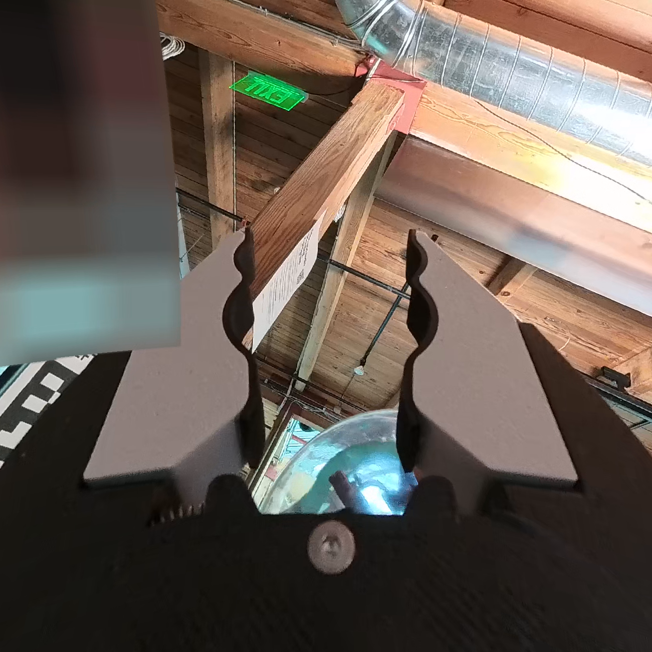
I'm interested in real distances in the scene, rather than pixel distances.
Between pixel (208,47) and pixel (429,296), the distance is 2.48 metres.
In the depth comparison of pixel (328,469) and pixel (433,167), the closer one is pixel (328,469).
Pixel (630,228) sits 1.86 metres from the camera.
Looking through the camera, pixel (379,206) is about 3.10 metres away.
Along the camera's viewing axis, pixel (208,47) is 1.96 metres out.
